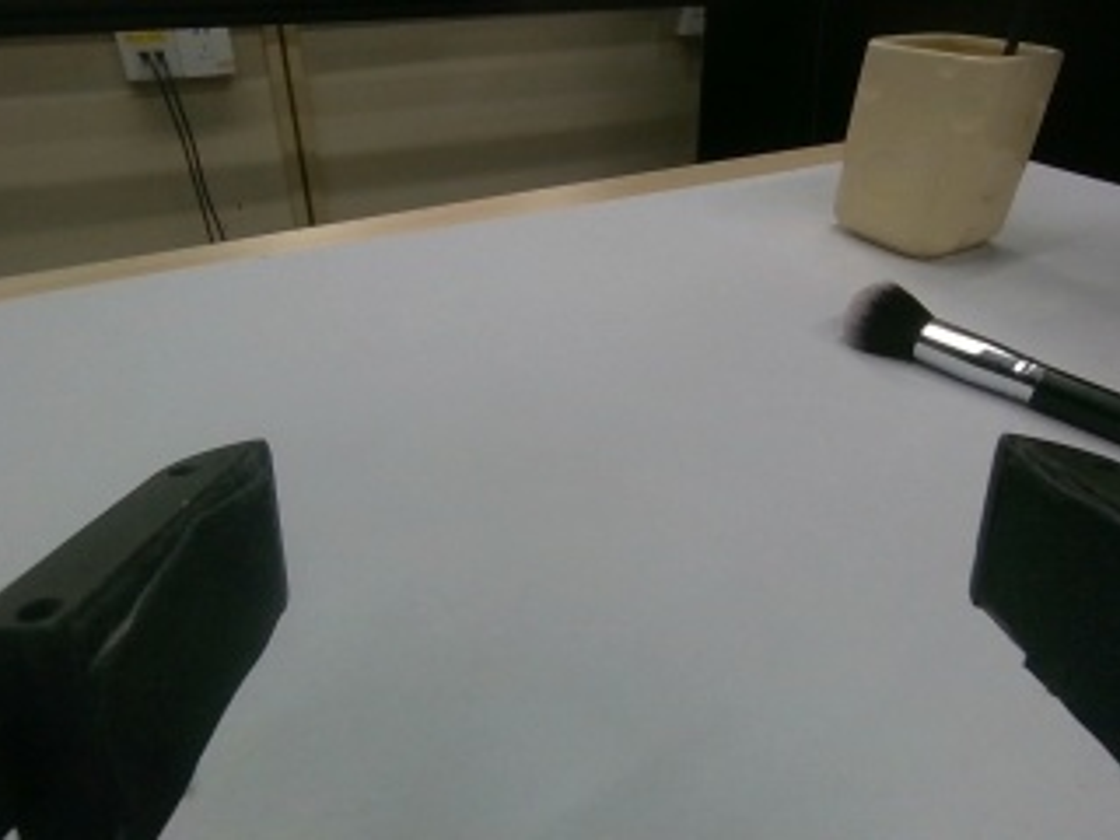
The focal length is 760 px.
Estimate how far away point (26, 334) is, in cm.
35.3
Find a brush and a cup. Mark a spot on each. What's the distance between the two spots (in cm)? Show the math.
Brush: pixel (894, 330), depth ≈ 33.8 cm
Cup: pixel (953, 96), depth ≈ 39.0 cm
Gap across the image ≈ 13.9 cm
Depth gap = 39.0 - 33.8 = 5.2 cm
Straight-line distance = sqrt(gap across the image^2 + depth gap^2) = sqrt(13.9^2 + 5.2^2) = 14.8 cm
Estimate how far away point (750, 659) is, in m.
0.207
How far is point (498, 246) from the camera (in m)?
0.448
